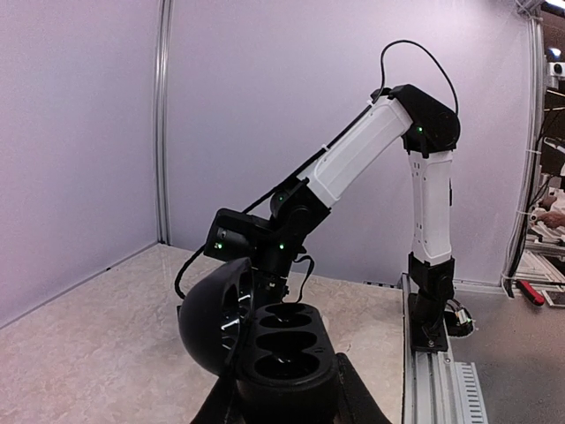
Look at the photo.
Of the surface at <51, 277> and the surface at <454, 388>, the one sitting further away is the surface at <51, 277>.
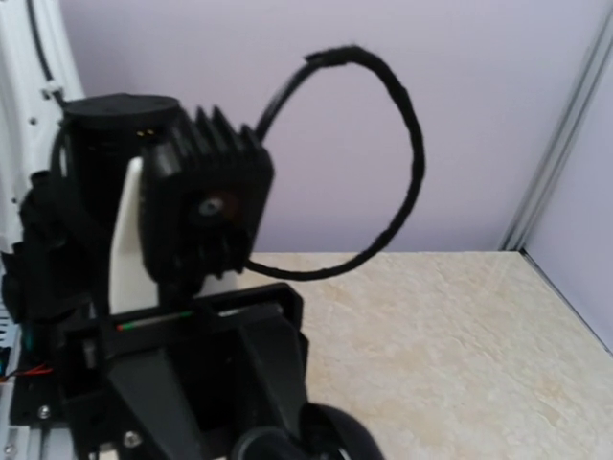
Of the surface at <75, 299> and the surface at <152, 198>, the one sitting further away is the surface at <75, 299>.
